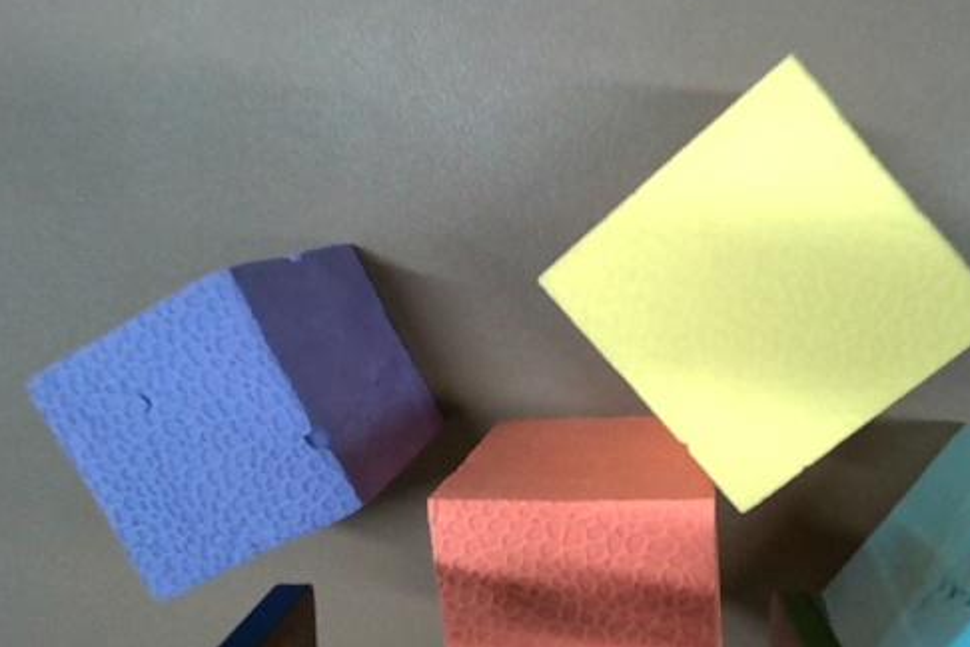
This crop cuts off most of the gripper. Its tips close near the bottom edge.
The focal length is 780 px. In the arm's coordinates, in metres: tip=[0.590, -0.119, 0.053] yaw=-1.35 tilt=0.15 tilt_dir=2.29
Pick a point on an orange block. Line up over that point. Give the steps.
Orange block: pixel (575, 524)
Going straight down, the gripper lands at: (544, 630)
Gap right in the image: about 0.008 m
Gap up in the image: about 0.026 m
Image right, in the arm's axes = (cos(yaw), sin(yaw)) = (cos(-1.35), sin(-1.35)) = (0.219, -0.976)
Image up, in the arm's axes = (-sin(yaw), cos(yaw)) = (0.976, 0.219)
Move = gap right * image right + gap up * image up = 0.008 * (0.219, -0.976) + 0.026 * (0.976, 0.219) = (0.027, -0.002) m
Goal = tip + move = (0.590, -0.119) + (0.027, -0.002) = (0.617, -0.121) m
Length of the move = sqrt(0.027^2 + (-0.002)^2) = 0.027 m
Lined up already (within 0.02 m)? 0.027 >= 0.02, so no
